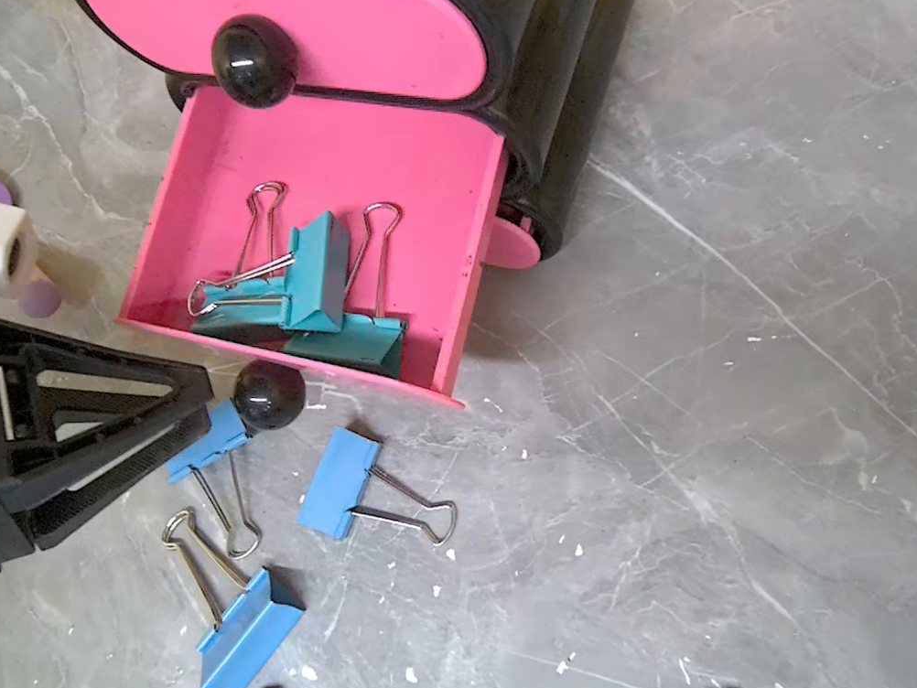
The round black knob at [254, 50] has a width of 30 millimetres.
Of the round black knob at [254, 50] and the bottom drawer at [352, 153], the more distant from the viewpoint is the bottom drawer.
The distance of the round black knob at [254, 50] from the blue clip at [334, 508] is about 204 millimetres.
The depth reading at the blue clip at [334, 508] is 327 millimetres.
